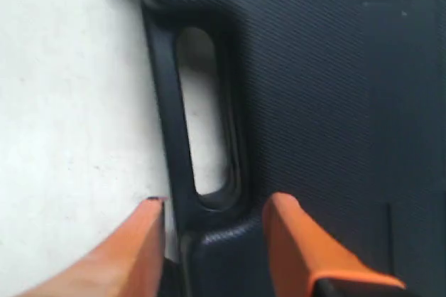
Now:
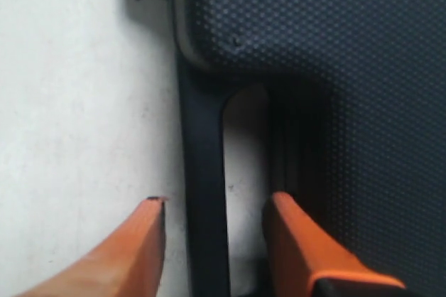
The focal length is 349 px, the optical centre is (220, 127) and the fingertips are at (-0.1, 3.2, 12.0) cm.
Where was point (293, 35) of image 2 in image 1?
out of view
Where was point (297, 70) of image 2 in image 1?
[212, 5]
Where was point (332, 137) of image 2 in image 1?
[242, 62]
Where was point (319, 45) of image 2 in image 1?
out of view
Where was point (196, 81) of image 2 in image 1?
[157, 24]
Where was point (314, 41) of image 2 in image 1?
out of view
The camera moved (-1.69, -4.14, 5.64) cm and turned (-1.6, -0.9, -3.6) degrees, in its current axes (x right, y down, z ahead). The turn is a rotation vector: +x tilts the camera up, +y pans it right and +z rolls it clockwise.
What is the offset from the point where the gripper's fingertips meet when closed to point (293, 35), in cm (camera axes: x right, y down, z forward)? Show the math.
Same point in image 1: out of view, so can't triangulate
Estimated depth ≈ 10.0 cm
Right of the camera = (x - centre x) · depth / focal length = (293 - 220) · 10.0 / 349 = 2.1 cm
Down from the camera = (y - centre y) · depth / focal length = (35 - 127) · 10.0 / 349 = -2.6 cm
Offset = (right, down, depth) - fingertips = (2.1, -2.6, 10.0) - (-0.1, 3.2, 12.0) = (2.2, -5.8, -2.0) cm
Between the fingers? no
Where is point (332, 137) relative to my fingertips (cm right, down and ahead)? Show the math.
Same point in image 1: (242, 62)
Lens distortion: small
Corrected for the turn = (242, 62) rotated by (1.6, 0.9, 3.6) degrees = (252, 53)
Shift in y = 53 - 137 = -84 px
Pixels from centre = 53 - 127 = -74 px
Depth = (focal length · move down - pixels from centre · move ahead) / shift = (349 · (-4.14) - (-74) · 5.64) / (-84) = (-1444.86 - (-417.36)) / (-84) = -1027.5 / (-84) = 12.2 cm
Right of the camera = (x - centre x) · depth / focal length = (332 - 220) · 12.2 / 349 = 3.9 cm
Down from the camera = (y - centre y) · depth / focal length = (137 - 127) · 12.2 / 349 = 0.3 cm
Offset = (right, down, depth) - fingertips = (3.9, 0.3, 12.2) - (-0.1, 3.2, 12.0) = (4.0, -2.9, 0.2) cm
Between the fingers? no
